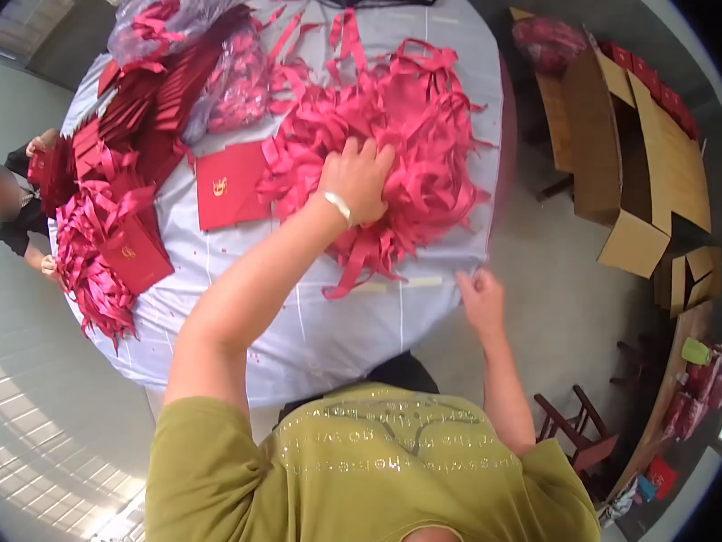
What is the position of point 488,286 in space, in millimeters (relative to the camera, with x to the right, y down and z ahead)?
(196, 23, 395)

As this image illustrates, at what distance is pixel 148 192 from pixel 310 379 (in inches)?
18.34

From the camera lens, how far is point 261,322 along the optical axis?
0.889 feet

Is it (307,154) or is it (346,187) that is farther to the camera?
(307,154)

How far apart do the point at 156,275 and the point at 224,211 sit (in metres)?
0.207

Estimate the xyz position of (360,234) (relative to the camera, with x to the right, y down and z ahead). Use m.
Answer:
(-0.001, -0.051, 0.392)

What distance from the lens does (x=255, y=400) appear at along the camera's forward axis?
0.449 metres

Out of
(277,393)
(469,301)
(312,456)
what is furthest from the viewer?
(277,393)

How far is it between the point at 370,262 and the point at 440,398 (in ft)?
0.688

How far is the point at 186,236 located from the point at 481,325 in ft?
1.720

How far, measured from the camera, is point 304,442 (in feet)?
0.660

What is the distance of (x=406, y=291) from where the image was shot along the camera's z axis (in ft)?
1.384

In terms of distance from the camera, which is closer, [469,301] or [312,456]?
[312,456]

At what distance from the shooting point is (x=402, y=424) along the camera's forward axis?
0.245 meters

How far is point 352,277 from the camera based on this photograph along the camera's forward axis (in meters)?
0.394

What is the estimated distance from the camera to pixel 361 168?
12.57 inches

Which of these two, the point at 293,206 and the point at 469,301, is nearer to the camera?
the point at 293,206

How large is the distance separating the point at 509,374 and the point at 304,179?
40.5cm

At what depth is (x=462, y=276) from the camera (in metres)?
0.417

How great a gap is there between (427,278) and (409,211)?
111 mm

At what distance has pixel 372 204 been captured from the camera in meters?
0.342

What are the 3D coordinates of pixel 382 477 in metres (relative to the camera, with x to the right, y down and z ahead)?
(0.021, 0.166, 0.179)

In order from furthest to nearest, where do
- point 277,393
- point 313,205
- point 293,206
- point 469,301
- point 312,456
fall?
point 277,393 > point 469,301 > point 293,206 > point 313,205 > point 312,456
